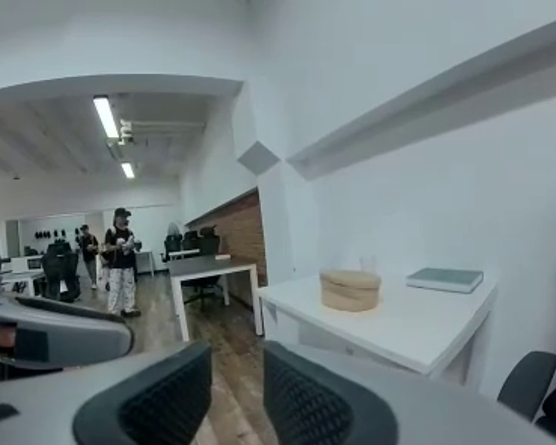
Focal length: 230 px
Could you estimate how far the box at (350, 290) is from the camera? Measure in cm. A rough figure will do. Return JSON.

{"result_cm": 67}

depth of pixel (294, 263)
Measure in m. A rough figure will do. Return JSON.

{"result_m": 1.48}

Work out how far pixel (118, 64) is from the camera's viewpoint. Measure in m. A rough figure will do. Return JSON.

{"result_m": 1.08}

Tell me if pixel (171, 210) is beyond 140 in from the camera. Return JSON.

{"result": true}

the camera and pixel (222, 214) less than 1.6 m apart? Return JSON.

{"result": false}

